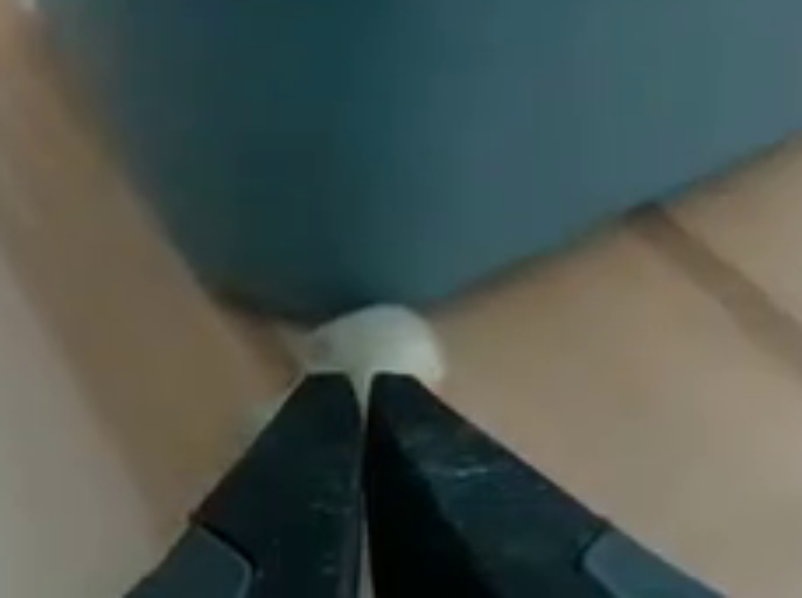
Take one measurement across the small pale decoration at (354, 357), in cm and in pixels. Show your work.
True span: about 1.5 cm
Opposite edges: (303, 370), (436, 338)
Span in pixels = sqrt((436 - 303)^2 + (370 - 338)^2) = 137 px
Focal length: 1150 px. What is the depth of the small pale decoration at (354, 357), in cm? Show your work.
Distance from the camera = focal length * true span / span in pixels = 1150 * 1.5 / 137 = 12.6 cm
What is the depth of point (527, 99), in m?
0.102
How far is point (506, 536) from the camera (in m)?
0.074
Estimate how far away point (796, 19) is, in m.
0.112
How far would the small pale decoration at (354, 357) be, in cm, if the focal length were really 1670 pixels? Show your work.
Distance from the camera = focal length * true span / span in pixels = 1670 * 1.5 / 137 = 18.3 cm
